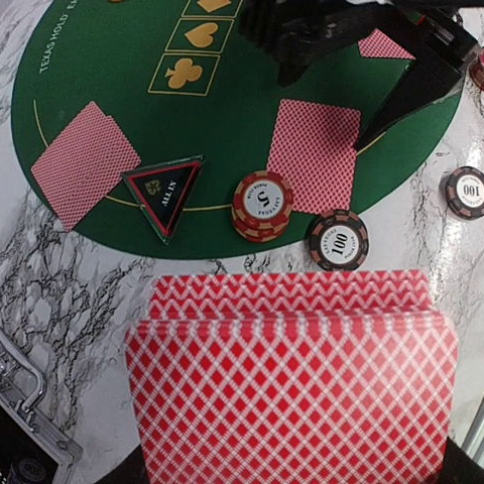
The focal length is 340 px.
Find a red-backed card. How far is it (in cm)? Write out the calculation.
Location: (314, 135)
Edges: (270, 152), (354, 164)
Apparent span = sqrt((354 - 270)^2 + (164 - 152)^2) = 85 px
Actual span: about 6.2 cm
Distance from the camera = focal length * actual span / apparent span = 340 * 6.2 / 85 = 24.8 cm
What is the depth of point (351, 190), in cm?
23.9
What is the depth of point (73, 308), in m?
0.236
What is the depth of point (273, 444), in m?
0.056
